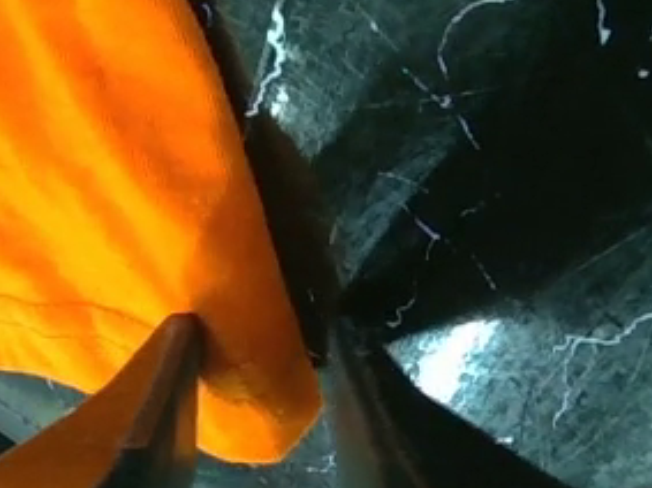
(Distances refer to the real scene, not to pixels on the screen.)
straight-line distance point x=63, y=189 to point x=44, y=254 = 0.8 inches
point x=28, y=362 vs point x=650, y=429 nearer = point x=650, y=429
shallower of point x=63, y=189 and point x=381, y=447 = point x=381, y=447
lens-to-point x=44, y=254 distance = 6.3 inches
